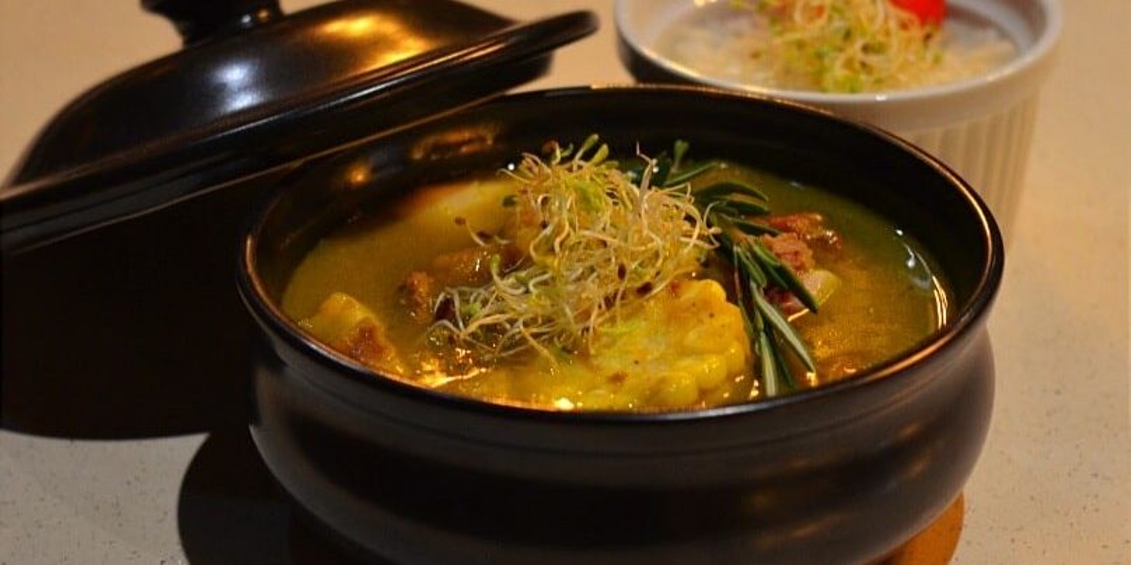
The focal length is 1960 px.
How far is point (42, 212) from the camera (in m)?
0.411
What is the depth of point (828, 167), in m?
0.494
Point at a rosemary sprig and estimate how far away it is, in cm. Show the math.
Pixel: (751, 268)
Endpoints: (684, 142), (796, 386)
Apparent size = √((796 − 684)² + (386 − 142)²) = 268 px
Real size ≈ 6.2 cm
Depth = focal length × real size / apparent size = 1960 × 6.2 / 268 = 45.3 cm
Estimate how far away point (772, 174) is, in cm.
50.7
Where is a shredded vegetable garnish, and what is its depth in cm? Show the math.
Pixel: (578, 253)
Endpoints: (454, 337), (687, 182)
Apparent size = √((687 − 454)² + (337 − 182)²) = 280 px
Real size ≈ 6.4 cm
Depth = focal length × real size / apparent size = 1960 × 6.4 / 280 = 44.8 cm
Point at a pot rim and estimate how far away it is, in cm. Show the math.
Pixel: (551, 415)
Endpoints: (259, 320), (999, 269)
Apparent size = √((999 − 259)² + (320 − 269)²) = 742 px
Real size ≈ 15.3 cm
Depth = focal length × real size / apparent size = 1960 × 15.3 / 742 = 40.4 cm
